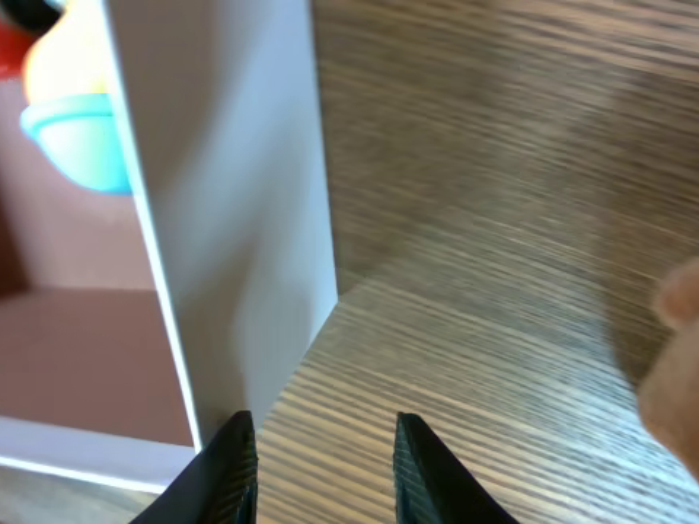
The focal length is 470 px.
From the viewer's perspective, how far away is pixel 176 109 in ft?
0.254

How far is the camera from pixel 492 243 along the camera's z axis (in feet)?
0.504

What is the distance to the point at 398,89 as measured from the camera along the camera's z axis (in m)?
0.144

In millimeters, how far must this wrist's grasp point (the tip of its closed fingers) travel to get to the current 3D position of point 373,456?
113

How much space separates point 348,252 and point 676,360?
9.9cm

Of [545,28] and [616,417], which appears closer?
[545,28]

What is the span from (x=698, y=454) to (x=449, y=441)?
0.285 ft

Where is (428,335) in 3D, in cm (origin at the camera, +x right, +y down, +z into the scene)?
(2.8, 2.6, 17.1)

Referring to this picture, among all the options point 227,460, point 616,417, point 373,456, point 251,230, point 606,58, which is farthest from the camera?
point 373,456

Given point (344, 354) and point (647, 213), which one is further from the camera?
point (344, 354)

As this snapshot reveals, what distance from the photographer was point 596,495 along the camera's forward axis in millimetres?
177

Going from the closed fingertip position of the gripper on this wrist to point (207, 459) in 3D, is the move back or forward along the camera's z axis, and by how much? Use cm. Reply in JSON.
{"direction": "back", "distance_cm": 2.4}

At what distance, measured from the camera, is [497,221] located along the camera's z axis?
15.1 centimetres

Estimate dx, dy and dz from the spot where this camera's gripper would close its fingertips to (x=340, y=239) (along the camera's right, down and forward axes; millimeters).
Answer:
(1, -42, 71)

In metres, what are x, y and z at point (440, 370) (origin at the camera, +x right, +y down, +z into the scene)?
(0.033, 0.040, 0.175)

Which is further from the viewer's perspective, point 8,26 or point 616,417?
point 616,417

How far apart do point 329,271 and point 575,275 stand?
0.258 ft

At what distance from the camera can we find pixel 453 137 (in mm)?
145

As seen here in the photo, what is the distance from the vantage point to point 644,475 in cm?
16.9

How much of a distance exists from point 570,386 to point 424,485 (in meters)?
0.117

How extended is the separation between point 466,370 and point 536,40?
0.109m

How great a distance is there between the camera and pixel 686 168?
13.3 centimetres

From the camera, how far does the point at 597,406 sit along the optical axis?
165 millimetres

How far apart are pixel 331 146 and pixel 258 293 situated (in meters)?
0.066

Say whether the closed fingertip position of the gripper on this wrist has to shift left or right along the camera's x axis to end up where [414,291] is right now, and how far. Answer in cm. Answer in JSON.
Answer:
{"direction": "right", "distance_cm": 2.7}

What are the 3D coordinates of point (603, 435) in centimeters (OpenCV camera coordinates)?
(8.9, 6.1, 16.8)

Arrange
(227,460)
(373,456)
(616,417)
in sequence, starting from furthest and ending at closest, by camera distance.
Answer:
(373,456), (616,417), (227,460)
